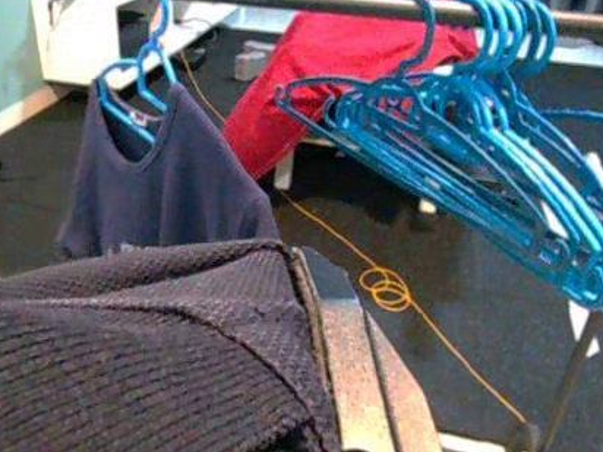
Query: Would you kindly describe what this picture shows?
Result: A dark T-shirt and a bunch of blue hangers hang from a rail above a dark floor, with a red fabric-like item behind them and part of a gripper covered in dark ribbed fabric in the foreground.
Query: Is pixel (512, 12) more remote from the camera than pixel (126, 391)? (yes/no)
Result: yes
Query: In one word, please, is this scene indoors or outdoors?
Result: Indoors
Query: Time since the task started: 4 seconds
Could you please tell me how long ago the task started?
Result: The task started 4 seconds ago.
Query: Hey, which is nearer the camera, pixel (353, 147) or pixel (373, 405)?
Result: pixel (373, 405)
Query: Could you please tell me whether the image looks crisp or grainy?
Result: The image looks rather grainy and a little soft.
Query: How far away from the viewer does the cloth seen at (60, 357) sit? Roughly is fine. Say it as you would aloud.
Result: sixty-nine millimetres
